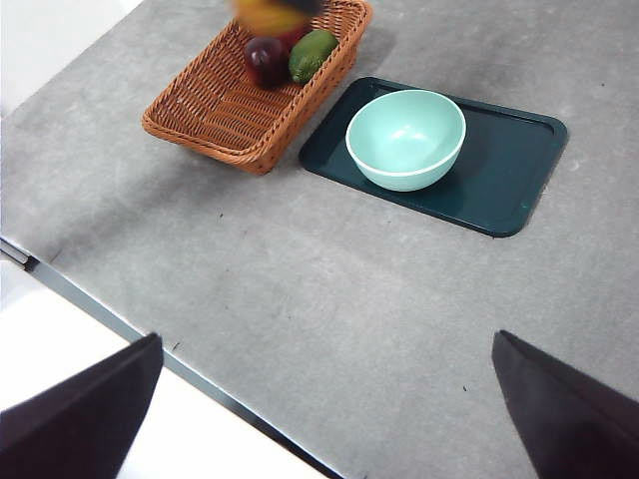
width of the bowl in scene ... 0.121 m.
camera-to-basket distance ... 0.601 m.
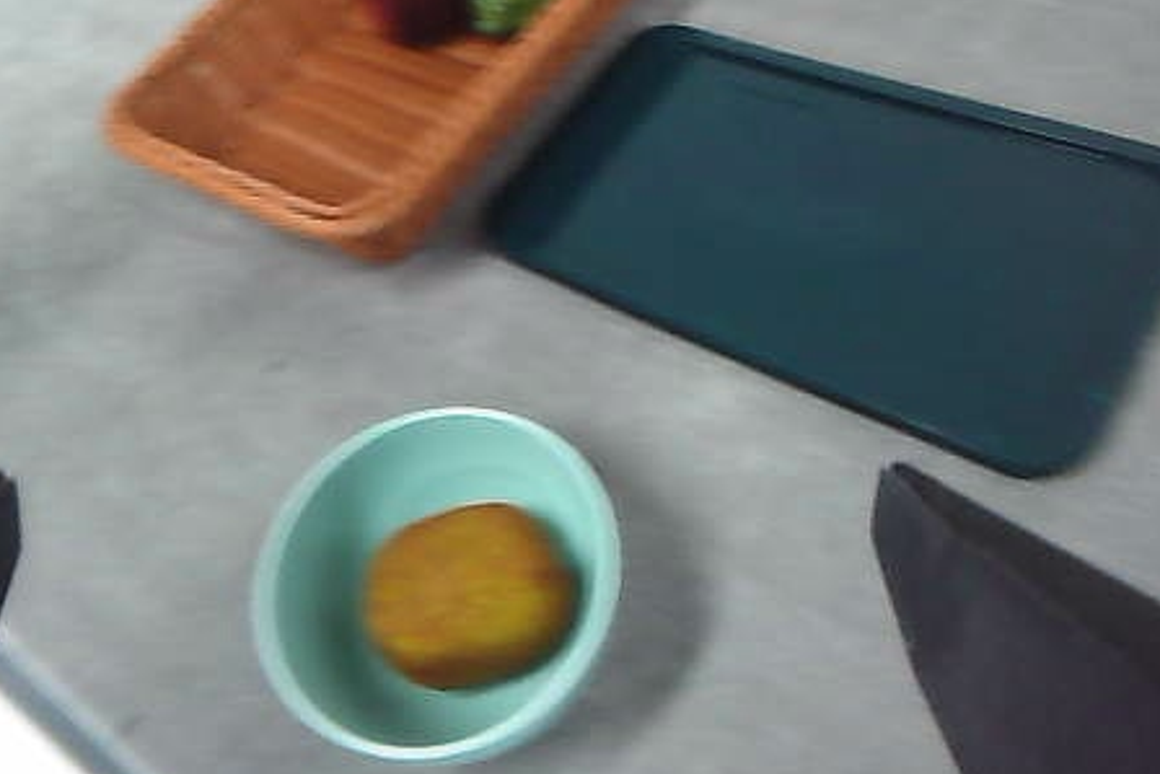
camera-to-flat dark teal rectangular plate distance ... 0.486 m.
